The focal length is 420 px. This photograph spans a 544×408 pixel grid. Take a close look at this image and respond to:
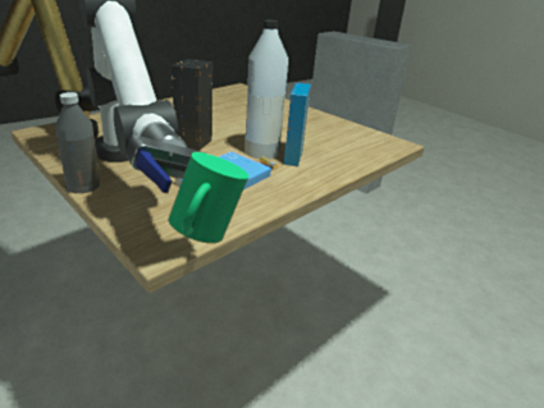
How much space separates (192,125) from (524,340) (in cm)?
132.9

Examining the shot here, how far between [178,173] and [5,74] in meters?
0.80

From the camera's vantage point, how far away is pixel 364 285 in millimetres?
1688

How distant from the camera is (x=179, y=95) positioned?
0.96m

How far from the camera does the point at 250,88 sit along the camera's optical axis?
0.93m

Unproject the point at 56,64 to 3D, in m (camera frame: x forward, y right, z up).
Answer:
(0.943, -0.522, 0.339)

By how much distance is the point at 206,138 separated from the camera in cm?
104.4

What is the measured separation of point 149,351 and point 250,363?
0.32 metres

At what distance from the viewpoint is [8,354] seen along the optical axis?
125.8cm

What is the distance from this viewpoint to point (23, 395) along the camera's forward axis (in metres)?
1.16

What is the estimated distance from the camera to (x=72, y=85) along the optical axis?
967mm

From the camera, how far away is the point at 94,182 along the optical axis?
2.679 feet

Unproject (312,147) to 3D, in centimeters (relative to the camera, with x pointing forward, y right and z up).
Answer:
(108.4, 10.4, 14.7)

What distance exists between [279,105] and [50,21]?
0.58 meters

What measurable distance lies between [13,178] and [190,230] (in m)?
2.17

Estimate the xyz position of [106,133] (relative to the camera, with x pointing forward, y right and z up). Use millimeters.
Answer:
(921, -382, 163)

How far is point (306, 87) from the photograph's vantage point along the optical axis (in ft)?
3.10
